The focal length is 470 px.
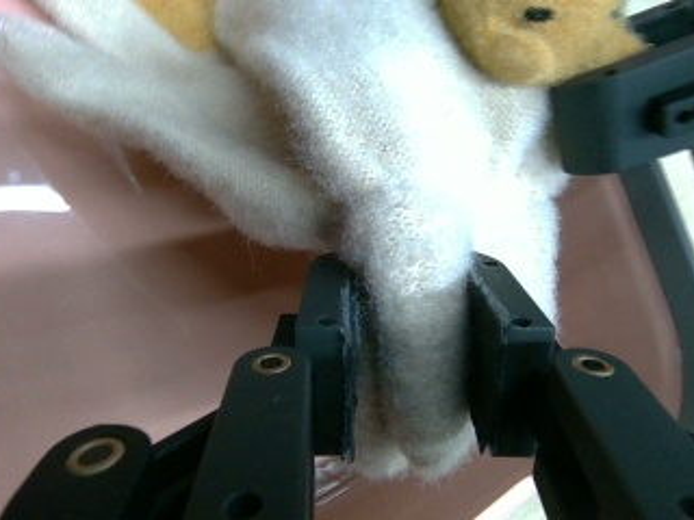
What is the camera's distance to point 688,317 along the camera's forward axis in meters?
0.141

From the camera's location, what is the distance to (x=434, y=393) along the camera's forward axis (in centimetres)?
8.7

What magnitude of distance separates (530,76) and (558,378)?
77 millimetres

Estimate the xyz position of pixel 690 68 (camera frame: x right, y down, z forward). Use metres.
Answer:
(0.074, -0.041, 0.098)

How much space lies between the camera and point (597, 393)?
0.199 ft

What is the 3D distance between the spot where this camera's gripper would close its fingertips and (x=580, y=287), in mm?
88

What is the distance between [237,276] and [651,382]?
0.469 feet

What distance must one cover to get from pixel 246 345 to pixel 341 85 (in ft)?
0.330

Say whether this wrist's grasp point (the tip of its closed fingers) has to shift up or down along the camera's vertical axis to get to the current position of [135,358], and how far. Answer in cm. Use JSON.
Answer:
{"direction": "down", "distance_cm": 2.3}

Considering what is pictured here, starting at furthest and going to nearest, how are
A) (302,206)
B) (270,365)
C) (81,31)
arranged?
1. (81,31)
2. (302,206)
3. (270,365)

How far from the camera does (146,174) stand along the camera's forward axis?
0.523 ft

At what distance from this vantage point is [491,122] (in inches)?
4.22

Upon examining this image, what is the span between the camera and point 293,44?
9.5 centimetres

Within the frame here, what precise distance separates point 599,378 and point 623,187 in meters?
0.108

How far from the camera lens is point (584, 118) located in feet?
0.349

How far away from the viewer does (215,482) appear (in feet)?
0.159

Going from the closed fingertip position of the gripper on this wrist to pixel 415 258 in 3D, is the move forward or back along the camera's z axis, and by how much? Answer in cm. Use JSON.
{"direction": "back", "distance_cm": 2.6}

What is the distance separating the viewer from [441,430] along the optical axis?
0.088 metres

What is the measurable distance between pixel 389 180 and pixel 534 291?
5.0cm

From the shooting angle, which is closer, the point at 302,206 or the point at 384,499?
the point at 302,206

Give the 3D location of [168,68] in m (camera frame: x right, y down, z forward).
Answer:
(-0.045, -0.048, 0.119)

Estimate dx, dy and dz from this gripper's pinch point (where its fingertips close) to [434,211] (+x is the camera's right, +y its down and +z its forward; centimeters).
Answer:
(0.3, -1.7, -2.4)

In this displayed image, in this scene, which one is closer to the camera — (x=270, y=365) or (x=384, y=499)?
(x=270, y=365)

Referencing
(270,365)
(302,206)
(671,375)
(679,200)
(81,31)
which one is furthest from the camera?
(679,200)

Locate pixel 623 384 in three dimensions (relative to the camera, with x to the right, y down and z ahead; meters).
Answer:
(0.038, 0.017, 0.063)

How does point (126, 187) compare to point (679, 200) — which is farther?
point (679, 200)

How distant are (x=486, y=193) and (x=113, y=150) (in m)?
0.121
